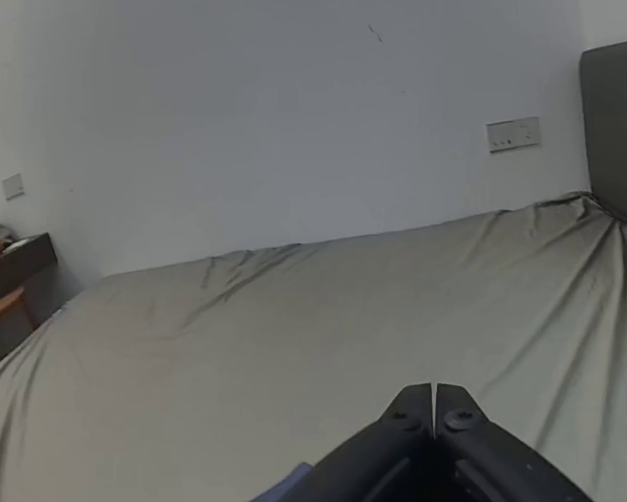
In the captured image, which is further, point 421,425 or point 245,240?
point 245,240

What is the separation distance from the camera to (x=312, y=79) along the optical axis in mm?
1252

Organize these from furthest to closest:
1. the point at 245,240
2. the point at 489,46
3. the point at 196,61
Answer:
the point at 245,240 → the point at 196,61 → the point at 489,46

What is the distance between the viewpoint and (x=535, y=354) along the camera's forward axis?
59.5cm

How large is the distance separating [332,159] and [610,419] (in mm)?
1104

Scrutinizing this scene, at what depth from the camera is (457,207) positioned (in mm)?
1293

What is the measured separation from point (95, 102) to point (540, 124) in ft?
5.384

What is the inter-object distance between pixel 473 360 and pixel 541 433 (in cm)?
20.3

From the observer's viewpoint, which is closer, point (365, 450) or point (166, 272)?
point (365, 450)

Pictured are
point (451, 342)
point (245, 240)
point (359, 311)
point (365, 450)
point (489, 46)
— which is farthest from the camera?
point (245, 240)

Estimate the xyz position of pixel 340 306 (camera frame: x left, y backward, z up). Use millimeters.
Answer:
(-60, -970, -129)

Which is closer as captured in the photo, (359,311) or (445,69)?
(359,311)

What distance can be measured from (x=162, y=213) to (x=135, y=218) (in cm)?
13.8

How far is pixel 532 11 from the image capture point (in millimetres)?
1006

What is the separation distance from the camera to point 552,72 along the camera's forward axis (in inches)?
41.71

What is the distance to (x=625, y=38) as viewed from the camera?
29.58 inches

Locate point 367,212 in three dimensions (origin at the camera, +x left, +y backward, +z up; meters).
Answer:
(-0.178, -1.369, 0.128)

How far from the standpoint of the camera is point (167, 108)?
1.400m

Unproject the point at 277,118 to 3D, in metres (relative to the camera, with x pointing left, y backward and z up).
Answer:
(0.130, -1.324, 0.426)

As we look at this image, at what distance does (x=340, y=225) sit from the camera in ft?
4.611

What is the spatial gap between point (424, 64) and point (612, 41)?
22.78 inches

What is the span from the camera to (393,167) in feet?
4.248

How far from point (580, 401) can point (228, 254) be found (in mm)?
1281
